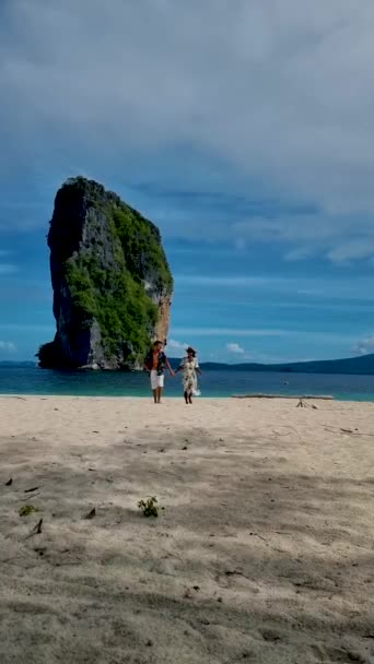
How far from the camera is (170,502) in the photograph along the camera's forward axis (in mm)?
5148

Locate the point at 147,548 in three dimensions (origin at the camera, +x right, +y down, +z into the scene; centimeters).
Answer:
(-31, 171, 396)

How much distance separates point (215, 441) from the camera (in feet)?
29.0

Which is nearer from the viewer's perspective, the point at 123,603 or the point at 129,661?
the point at 129,661

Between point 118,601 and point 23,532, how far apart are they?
149cm

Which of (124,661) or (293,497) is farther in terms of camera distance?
(293,497)

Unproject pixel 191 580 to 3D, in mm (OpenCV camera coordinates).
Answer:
(34, 1699, 3438)

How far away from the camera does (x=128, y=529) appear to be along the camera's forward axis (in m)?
4.40

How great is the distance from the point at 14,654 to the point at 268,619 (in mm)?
1415

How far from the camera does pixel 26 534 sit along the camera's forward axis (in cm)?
421

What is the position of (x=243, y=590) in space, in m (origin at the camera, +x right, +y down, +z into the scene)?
(0.37, 1.70, 3.31)

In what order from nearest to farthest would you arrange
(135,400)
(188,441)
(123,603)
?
(123,603), (188,441), (135,400)

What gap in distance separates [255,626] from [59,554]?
1648 mm

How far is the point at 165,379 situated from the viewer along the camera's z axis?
65375 millimetres

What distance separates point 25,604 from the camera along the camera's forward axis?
3023mm

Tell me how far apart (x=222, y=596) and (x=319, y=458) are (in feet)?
15.6

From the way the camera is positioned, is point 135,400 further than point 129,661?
Yes

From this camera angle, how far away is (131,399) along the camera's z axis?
74.2 feet

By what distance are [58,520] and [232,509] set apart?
5.44 ft

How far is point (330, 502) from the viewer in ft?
17.3

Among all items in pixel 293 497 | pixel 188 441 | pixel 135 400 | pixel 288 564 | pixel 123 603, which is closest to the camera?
pixel 123 603

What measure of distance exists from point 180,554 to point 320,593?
1.09 meters

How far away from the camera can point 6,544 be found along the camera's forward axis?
4.00 metres
